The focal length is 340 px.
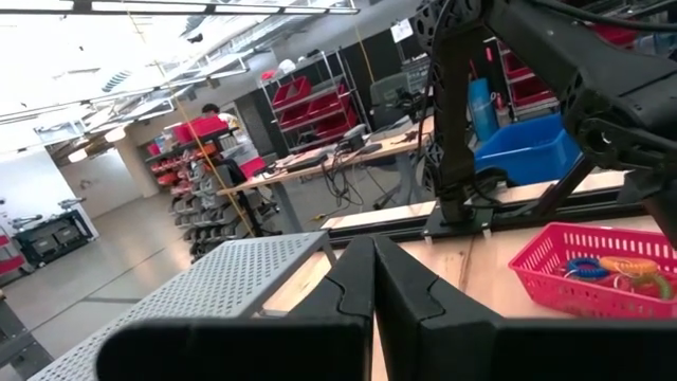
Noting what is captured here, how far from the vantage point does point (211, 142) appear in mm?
2870

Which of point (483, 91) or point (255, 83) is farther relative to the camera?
point (255, 83)

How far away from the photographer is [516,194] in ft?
2.27

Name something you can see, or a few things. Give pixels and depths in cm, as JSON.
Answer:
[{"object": "red tray", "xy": [592, 269], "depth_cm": 39.1}]

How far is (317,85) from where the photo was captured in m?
4.90

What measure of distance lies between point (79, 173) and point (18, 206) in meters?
0.83

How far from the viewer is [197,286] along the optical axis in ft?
1.50

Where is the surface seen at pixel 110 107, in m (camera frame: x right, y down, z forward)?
(-3.256, -1.214, 4.782)

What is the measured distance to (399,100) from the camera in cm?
243.5

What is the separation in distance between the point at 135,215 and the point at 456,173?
5574mm

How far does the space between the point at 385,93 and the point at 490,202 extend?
2.27 meters

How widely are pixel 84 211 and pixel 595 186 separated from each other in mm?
5861

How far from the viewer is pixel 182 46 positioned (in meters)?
4.65

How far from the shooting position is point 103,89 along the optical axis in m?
4.57

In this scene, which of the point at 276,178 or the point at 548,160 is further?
the point at 276,178

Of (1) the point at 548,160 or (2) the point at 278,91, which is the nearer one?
(1) the point at 548,160

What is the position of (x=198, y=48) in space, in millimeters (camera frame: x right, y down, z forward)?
(-1977, -2009, 4699)

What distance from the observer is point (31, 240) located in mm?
4620
